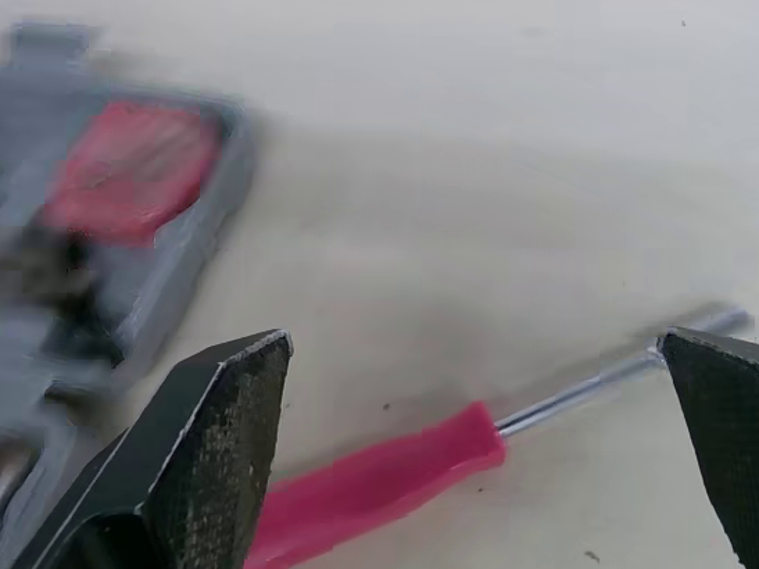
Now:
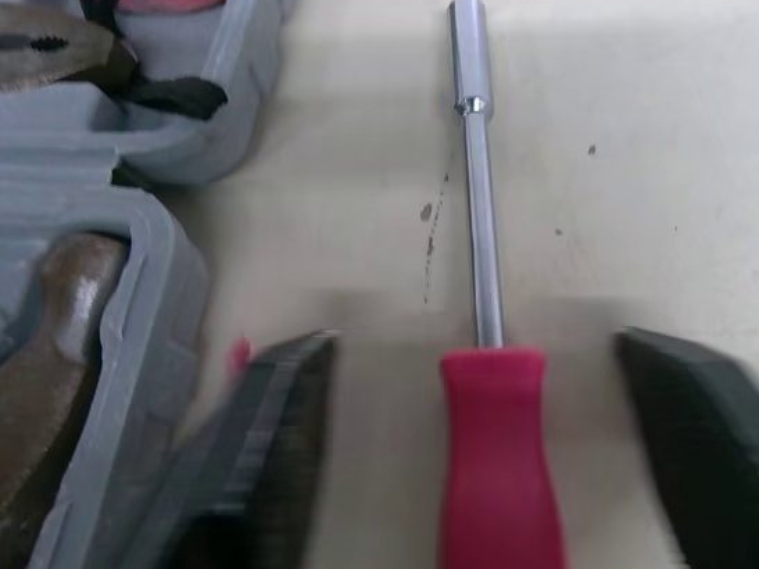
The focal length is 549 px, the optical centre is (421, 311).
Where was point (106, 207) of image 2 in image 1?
[31, 421]
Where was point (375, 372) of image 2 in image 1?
hidden
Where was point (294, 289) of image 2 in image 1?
hidden
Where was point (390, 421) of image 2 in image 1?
out of view
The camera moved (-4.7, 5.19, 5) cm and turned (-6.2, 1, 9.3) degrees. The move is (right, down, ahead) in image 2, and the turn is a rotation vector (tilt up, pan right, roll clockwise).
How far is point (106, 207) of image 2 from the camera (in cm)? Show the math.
In image 1: (31, 421)
Lens distortion: small
With the camera's turn undone = (31, 421) rotated by (6.2, -1, -9.3) degrees = (43, 423)
Parallax in y = 423 − 207 = 216 px
Pixels from centre = 423 − 311 = 112 px
Depth = (focal length × move down − pixels from centre × move ahead) ÷ parallax = (549 × 5.19 − 112 × 5) ÷ 216 = (2849.31 − 560) ÷ 216 = 2289.31 ÷ 216 = 10.6 cm
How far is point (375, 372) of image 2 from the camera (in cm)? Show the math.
In image 1: hidden, so can't triangulate
Depth ≈ 10.6 cm
